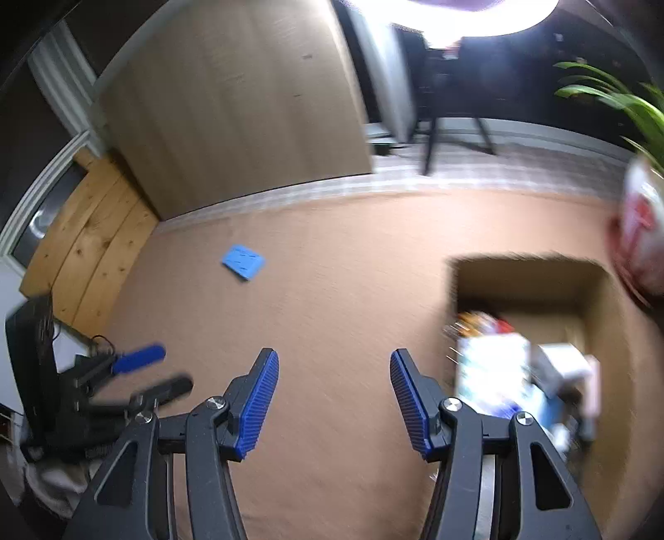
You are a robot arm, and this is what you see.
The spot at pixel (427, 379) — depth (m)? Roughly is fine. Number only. 0.09
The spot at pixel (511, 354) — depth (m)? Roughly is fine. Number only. 0.15
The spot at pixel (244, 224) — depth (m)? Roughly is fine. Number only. 0.41
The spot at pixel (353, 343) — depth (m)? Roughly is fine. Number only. 0.25
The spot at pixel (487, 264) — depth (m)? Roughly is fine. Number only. 0.18
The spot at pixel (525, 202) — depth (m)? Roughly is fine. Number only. 0.26
